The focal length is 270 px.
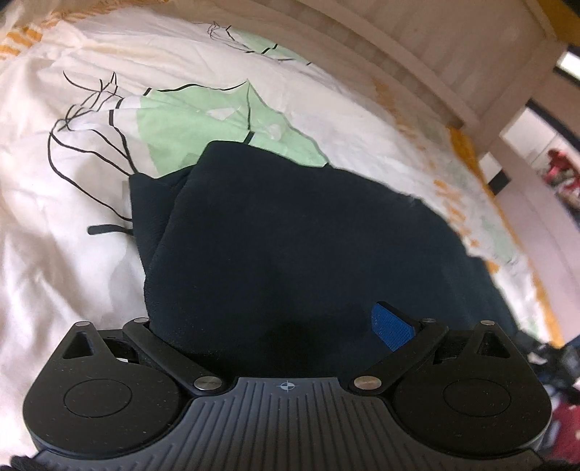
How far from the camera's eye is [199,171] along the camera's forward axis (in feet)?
0.522

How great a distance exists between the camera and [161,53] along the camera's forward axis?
0.274 meters

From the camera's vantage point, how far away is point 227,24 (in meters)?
0.534

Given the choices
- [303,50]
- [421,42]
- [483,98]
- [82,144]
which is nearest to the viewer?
[82,144]

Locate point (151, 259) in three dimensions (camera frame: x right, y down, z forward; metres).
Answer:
(-0.068, 0.009, 0.123)

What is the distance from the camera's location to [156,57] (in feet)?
0.882

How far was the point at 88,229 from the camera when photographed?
0.381 feet

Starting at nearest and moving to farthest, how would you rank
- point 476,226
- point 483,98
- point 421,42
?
point 476,226 < point 421,42 < point 483,98

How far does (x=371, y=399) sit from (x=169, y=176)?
0.170 metres

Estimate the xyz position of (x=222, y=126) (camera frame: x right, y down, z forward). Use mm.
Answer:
(-57, -102, 221)

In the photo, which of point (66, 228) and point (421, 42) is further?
point (421, 42)

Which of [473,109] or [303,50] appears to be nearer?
[303,50]

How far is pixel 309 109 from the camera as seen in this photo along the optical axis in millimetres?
383

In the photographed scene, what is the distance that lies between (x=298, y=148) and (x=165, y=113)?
0.159 metres

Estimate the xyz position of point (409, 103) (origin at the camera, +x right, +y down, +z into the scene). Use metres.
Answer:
(0.489, -0.555, 0.894)

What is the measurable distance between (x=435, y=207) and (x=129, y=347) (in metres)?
0.464

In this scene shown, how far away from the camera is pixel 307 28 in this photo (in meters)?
0.735

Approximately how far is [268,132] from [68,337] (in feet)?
0.951

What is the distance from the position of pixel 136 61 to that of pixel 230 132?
202 millimetres

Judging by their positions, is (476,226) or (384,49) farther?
(384,49)

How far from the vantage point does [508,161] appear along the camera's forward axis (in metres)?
0.806

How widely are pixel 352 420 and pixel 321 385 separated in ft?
0.047

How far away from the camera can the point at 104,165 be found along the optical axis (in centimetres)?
14.0
